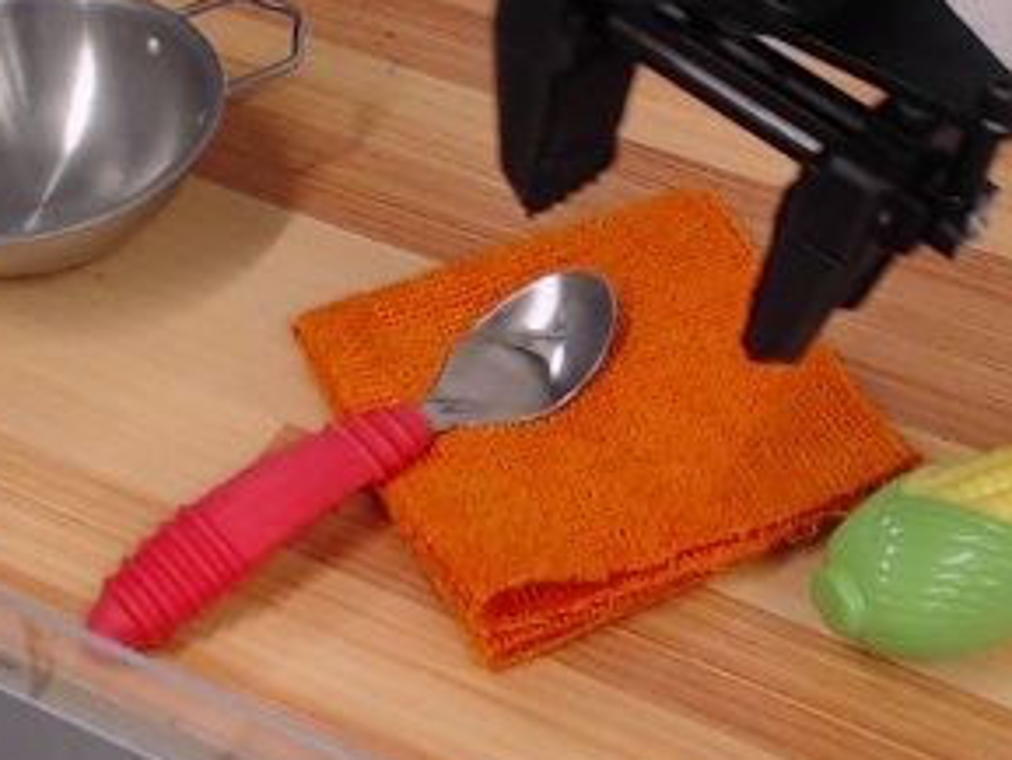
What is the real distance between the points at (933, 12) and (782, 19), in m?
0.026
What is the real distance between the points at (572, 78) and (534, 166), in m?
0.018
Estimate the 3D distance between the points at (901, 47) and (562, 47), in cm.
6.2
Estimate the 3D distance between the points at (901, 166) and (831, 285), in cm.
2.5
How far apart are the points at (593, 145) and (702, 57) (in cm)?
4.9
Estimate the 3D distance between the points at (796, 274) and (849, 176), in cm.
2.4
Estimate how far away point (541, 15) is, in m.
0.355
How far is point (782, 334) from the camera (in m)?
0.360
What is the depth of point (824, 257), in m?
0.343
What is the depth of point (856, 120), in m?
0.342
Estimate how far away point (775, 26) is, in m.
0.328
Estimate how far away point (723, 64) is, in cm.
34.8
